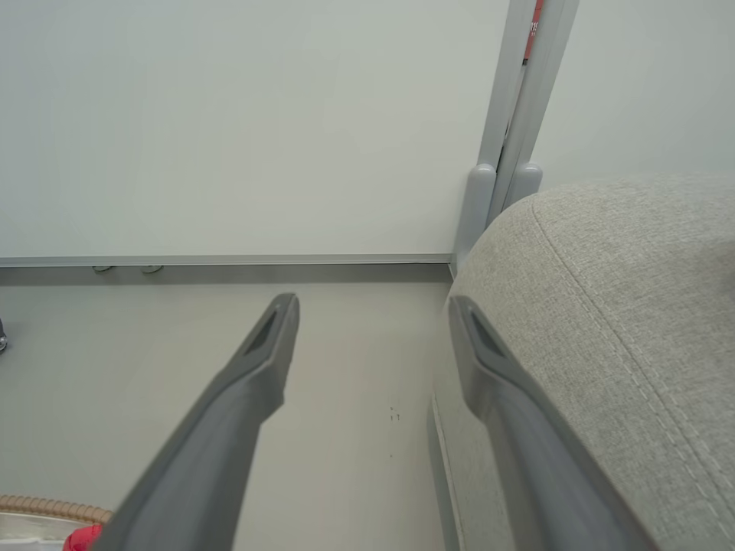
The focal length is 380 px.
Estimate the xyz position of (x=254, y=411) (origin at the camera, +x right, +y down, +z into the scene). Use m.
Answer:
(-0.024, 0.029, 0.080)

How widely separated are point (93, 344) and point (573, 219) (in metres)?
0.661

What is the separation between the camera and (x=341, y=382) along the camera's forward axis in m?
0.529

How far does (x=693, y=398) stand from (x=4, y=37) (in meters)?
0.692

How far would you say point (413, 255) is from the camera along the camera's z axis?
0.635 meters

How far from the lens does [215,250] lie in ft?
1.994

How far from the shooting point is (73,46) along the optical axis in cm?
41.6

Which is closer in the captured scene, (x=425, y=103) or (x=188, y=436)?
(x=188, y=436)

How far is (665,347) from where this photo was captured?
0.165m

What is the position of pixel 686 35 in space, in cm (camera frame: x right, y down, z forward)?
(38.7, -29.1, 44.2)

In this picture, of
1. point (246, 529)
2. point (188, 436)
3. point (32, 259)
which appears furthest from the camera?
point (32, 259)

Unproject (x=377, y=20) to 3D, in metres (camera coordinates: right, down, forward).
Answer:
(0.012, -0.292, 0.423)

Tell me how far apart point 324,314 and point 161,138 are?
13.69 inches

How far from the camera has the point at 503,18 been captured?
0.429 m

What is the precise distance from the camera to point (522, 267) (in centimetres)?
24.9

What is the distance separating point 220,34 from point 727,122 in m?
0.681

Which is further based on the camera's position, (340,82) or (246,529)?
(340,82)

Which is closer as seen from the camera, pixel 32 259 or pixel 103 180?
pixel 103 180

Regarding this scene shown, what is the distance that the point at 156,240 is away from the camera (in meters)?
0.590

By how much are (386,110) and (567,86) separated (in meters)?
0.234

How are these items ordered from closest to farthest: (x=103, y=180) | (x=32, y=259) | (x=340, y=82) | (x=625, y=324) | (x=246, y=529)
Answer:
(x=625, y=324) → (x=246, y=529) → (x=340, y=82) → (x=103, y=180) → (x=32, y=259)

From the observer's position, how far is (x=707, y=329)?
0.163 m

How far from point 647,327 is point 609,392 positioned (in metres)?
0.036
